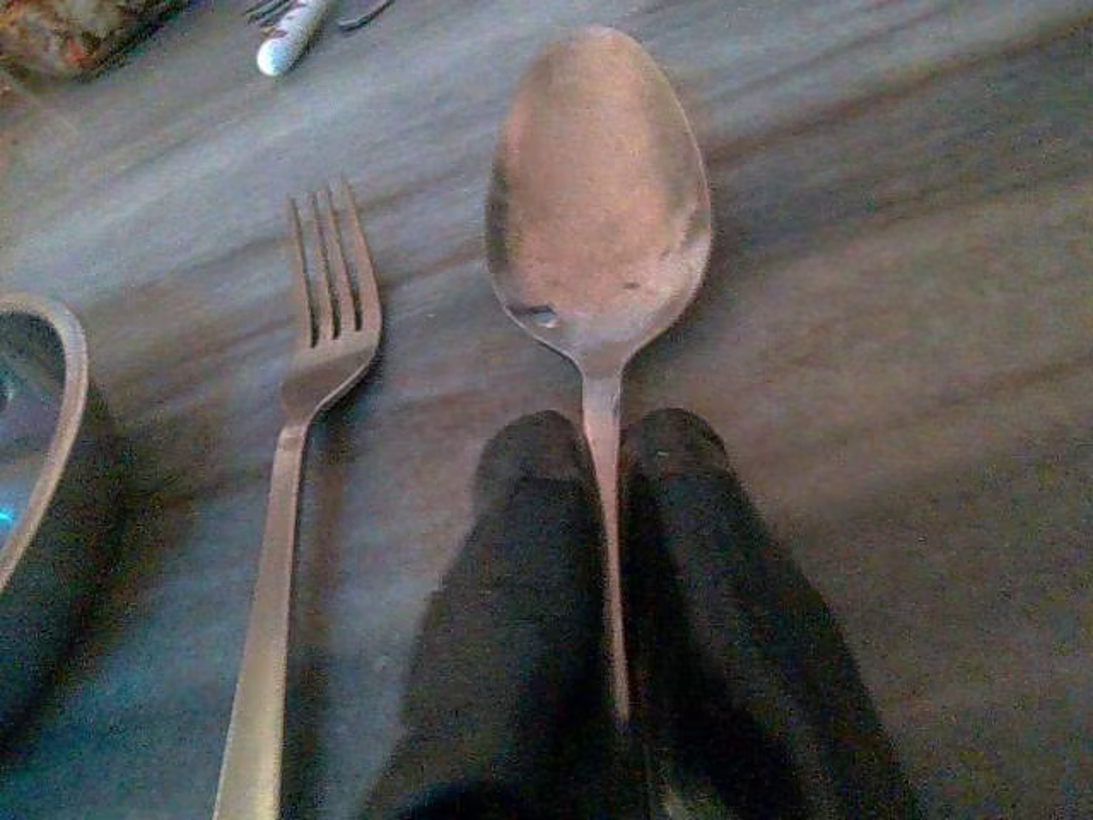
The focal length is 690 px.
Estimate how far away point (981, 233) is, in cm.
10.3
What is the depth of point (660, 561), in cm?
7.3
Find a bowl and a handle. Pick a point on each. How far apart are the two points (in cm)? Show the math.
Bowl: at (58, 448), depth ~ 11.2 cm
Handle: at (248, 795), depth ~ 8.9 cm
Difference in the image plane ~ 6.0 cm
Depth difference = 11.2 - 8.9 = 2.3 cm
Total distance = sqrt(difference in the image plane**2 + depth difference**2) = sqrt(6.0**2 + 2.3**2) = 6.4 cm
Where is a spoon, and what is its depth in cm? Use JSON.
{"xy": [598, 209], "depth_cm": 12.2}
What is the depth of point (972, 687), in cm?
7.2
